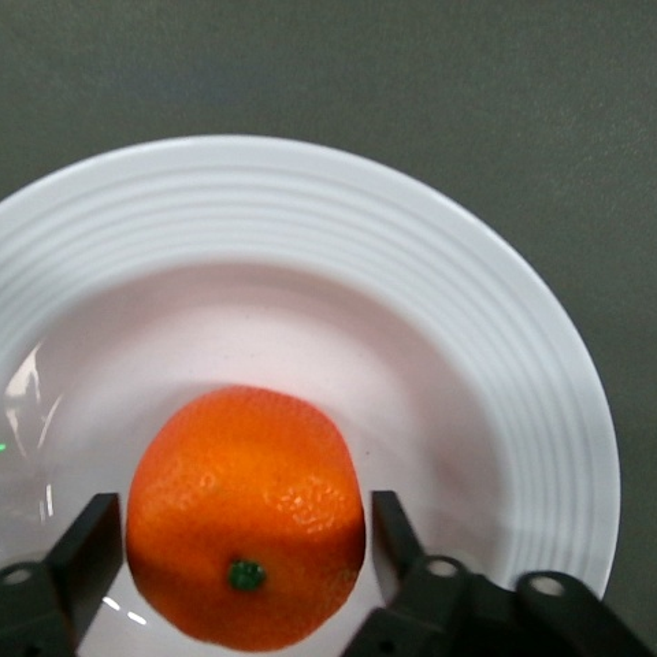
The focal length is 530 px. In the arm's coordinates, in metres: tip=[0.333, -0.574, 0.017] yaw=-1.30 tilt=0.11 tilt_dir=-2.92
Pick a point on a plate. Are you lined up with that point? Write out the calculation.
Plate: at (162, 273)
Spot straight below the gripper: (247, 534)
Offset right in the image ~ -0.022 m
Offset up in the image ~ 0.081 m
Image right, in the arm's axes = (cos(yaw), sin(yaw)) = (cos(-1.30), sin(-1.30)) = (0.267, -0.964)
Image up, in the arm's axes = (-sin(yaw), cos(yaw)) = (0.964, 0.267)
Move = offset right * image right + offset up * image up = -0.022 * (0.267, -0.964) + 0.081 * (0.964, 0.267) = (0.072, 0.043) m
Target = tip + move = (0.333, -0.574) + (0.072, 0.043) = (0.405, -0.531) m
Length of the move = sqrt(0.072**2 + 0.043**2) = 0.084 m
Lined up (within 0.02 m)? 0.084 >= 0.02, so no
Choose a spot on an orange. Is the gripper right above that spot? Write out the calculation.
Orange: at (247, 516)
Spot straight below the gripper: (247, 534)
Offset right in the image ~ 0.003 m
Offset up in the image ~ 0.028 m
Image right, in the arm's axes = (cos(yaw), sin(yaw)) = (cos(-1.30), sin(-1.30)) = (0.267, -0.964)
Image up, in the arm's axes = (-sin(yaw), cos(yaw)) = (0.964, 0.267)
Move = offset right * image right + offset up * image up = 0.003 * (0.267, -0.964) + 0.028 * (0.964, 0.267) = (0.028, 0.005) m
Target = tip + move = (0.333, -0.574) + (0.028, 0.005) = (0.361, -0.569) m
Length of the move = sqrt(0.028**2 + 0.005**2) = 0.028 m
Lined up (within 0.02 m)? 0.028 >= 0.02, so no
